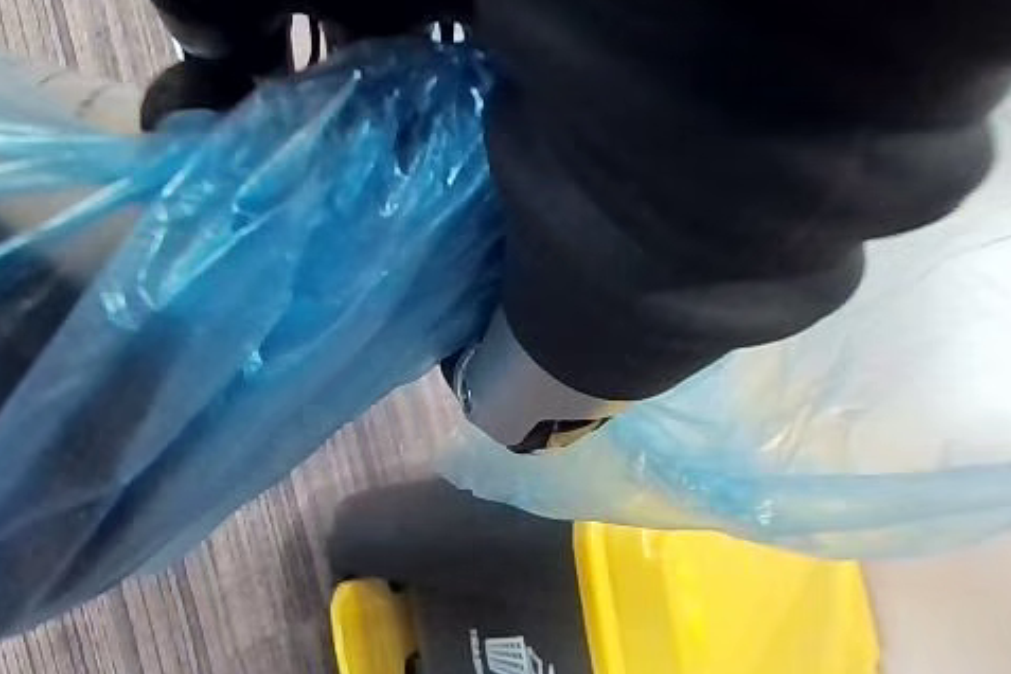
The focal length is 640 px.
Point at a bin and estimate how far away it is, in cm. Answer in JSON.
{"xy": [545, 664], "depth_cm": 42.6}
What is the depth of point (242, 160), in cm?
8.9
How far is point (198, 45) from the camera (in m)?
0.095
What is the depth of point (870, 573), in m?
0.577
